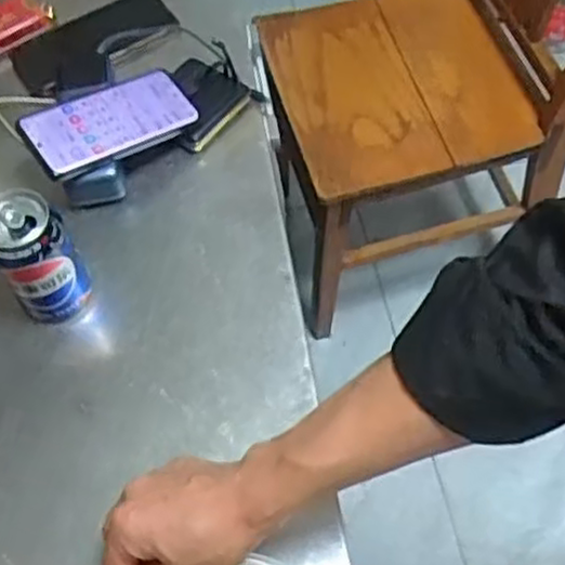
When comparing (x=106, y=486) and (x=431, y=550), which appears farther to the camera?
(x=431, y=550)

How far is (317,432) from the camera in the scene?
463 mm

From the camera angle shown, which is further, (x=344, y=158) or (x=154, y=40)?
(x=344, y=158)

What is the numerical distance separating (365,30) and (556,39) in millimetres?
724

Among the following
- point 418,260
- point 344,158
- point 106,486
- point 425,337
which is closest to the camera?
point 425,337

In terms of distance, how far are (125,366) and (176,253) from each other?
0.401 ft

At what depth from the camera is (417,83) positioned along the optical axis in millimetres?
1257

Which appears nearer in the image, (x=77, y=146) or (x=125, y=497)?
(x=125, y=497)

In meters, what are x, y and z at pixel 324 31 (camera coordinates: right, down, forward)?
(0.066, -0.403, 1.306)

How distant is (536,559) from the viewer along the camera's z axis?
1.300 metres

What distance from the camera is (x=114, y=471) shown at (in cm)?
62.1

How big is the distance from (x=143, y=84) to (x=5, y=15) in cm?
22.7

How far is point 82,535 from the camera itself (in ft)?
1.975

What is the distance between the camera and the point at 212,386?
2.188ft

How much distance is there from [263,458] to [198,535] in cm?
5.9

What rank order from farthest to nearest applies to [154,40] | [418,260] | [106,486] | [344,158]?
1. [418,260]
2. [344,158]
3. [154,40]
4. [106,486]

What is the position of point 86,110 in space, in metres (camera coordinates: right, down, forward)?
(-0.182, -0.159, 0.743)

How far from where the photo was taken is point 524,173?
4.304ft

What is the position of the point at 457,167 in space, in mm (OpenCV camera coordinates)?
(252, -167, 1178)

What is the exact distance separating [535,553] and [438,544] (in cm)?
15.5

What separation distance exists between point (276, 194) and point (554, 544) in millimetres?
866

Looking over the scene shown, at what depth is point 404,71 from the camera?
4.189ft

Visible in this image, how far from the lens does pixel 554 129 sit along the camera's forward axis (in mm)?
1187
